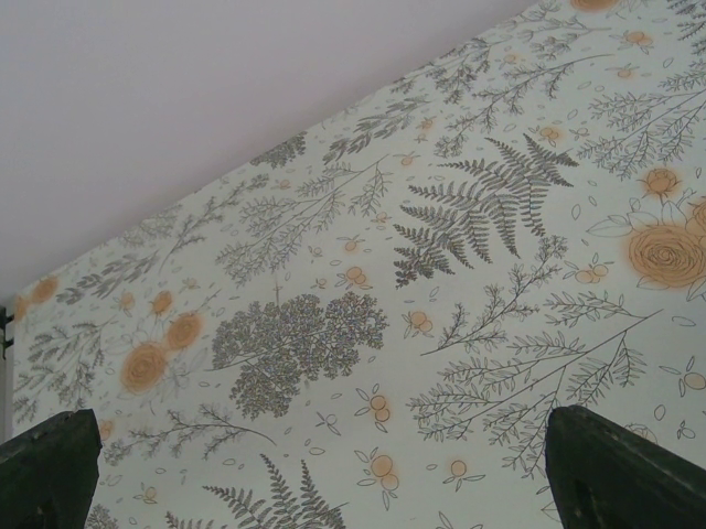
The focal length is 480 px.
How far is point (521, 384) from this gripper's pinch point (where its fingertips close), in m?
0.219

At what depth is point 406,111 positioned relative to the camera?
42.2 cm

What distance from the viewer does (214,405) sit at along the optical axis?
32.5 cm

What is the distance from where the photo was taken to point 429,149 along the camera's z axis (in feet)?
1.291

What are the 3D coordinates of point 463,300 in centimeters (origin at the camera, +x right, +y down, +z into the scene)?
(7.2, 2.3, 32.0)

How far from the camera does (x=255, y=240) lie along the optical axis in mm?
391

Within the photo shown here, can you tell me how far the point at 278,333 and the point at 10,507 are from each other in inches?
10.89

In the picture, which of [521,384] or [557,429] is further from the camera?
[521,384]

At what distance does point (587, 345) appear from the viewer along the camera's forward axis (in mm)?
287

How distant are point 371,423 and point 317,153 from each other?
0.240m

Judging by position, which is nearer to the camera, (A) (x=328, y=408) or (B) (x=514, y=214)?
(A) (x=328, y=408)

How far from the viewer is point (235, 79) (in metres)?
0.399

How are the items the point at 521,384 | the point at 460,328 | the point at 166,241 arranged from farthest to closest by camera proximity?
the point at 166,241, the point at 460,328, the point at 521,384

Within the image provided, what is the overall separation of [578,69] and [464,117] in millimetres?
95

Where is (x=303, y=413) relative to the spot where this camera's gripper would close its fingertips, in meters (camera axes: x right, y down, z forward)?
(-0.025, 0.062, 0.211)

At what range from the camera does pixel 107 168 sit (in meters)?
0.403

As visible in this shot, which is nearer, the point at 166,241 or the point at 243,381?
the point at 243,381

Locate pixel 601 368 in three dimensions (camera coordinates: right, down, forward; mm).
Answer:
(138, 58, 279)

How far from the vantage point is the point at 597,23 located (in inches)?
16.41

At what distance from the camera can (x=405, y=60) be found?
452 millimetres

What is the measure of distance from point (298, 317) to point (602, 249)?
0.205 meters

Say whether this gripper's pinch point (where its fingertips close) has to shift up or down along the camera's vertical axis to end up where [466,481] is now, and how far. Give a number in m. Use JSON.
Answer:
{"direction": "down", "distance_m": 0.084}

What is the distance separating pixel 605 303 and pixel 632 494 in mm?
248

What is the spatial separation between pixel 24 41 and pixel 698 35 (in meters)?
0.496

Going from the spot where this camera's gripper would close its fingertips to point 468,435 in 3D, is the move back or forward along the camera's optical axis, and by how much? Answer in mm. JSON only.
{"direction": "forward", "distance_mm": 182}

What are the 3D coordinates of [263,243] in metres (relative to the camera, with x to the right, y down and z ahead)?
(-0.074, -0.018, 0.388)

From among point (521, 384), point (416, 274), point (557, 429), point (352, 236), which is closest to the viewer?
point (557, 429)
